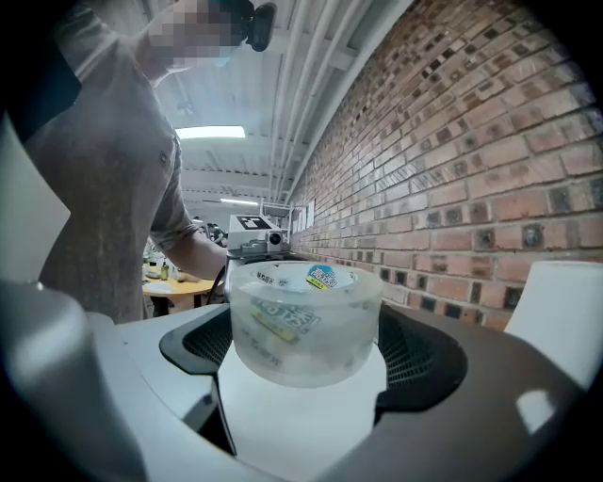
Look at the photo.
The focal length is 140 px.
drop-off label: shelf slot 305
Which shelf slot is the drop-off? slot 305
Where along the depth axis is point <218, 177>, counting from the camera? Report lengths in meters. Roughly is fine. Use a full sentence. The range from the camera to point <218, 177> is 3.2 metres.
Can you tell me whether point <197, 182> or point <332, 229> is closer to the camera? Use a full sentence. Of point <197, 182> and point <332, 229>, nearest the camera position is point <332, 229>.
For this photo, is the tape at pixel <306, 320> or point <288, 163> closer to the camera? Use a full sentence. Of the tape at pixel <306, 320> and point <288, 163>, the one in front from the camera's view is the tape at pixel <306, 320>.
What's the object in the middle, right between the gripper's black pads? It's a roll of clear packing tape.
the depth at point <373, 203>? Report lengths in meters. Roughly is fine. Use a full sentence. The distance between the lens and point <373, 203> is 0.6 metres.
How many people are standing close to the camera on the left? just one
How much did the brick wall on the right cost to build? Can't tell the wall's cost from a photo.
